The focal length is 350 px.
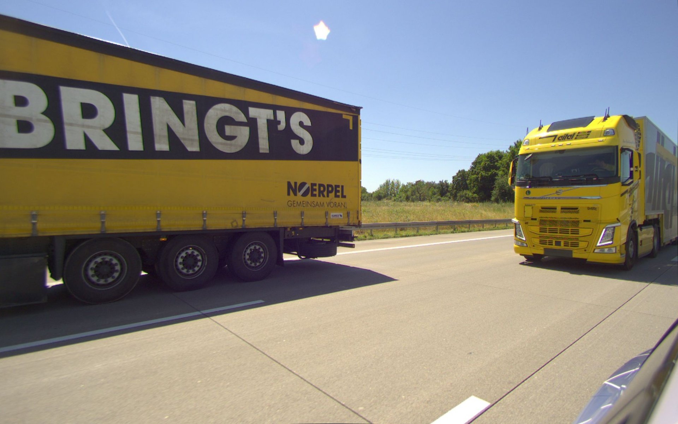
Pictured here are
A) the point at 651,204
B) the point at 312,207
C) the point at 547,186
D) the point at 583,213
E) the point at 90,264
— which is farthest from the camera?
the point at 651,204

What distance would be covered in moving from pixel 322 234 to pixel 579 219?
6384 millimetres

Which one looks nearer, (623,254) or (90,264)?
(90,264)

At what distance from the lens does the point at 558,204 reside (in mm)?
9042

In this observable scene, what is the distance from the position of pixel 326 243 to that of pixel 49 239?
5.31 metres

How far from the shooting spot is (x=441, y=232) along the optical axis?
2108 centimetres

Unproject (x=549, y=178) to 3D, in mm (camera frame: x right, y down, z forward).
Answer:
(5651, -749, 9209)

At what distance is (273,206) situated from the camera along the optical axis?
24.0ft

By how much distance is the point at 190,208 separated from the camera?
625cm

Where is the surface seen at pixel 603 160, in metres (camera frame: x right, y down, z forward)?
(6.93, -1.17, 9.03)

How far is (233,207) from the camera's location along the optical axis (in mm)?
6734

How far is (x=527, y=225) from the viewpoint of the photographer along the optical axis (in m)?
9.65

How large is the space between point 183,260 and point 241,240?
1.25m

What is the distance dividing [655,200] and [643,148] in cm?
185

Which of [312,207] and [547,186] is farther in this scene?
[547,186]

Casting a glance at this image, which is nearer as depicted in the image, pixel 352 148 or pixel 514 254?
pixel 352 148

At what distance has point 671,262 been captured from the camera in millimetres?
9609

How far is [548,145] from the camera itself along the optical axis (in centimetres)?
927

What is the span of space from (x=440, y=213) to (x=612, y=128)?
20.4 meters

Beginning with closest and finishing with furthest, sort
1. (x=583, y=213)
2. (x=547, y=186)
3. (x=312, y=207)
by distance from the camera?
(x=312, y=207), (x=583, y=213), (x=547, y=186)

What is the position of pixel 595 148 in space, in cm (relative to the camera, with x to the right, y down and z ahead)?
(652, -143, 877)

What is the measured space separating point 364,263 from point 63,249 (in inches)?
250

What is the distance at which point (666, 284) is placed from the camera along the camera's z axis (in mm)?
6843
